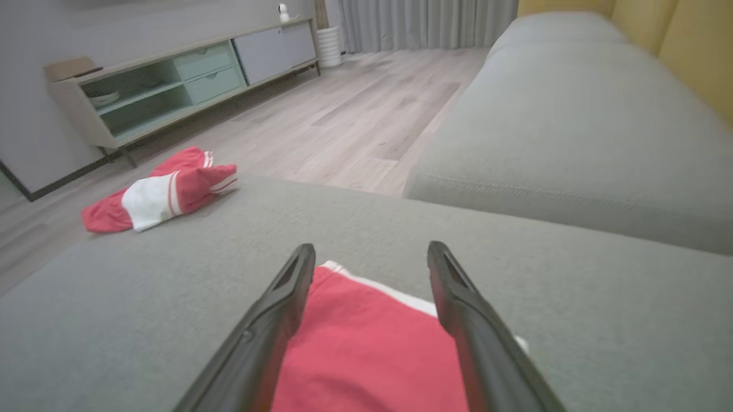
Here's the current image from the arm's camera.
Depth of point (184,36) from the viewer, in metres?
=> 2.0
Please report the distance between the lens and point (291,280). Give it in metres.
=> 0.1
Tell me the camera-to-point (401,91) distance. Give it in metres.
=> 2.1
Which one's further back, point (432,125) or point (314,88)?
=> point (314,88)
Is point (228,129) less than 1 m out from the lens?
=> No.
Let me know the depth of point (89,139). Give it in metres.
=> 1.6
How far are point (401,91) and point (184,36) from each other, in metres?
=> 1.6
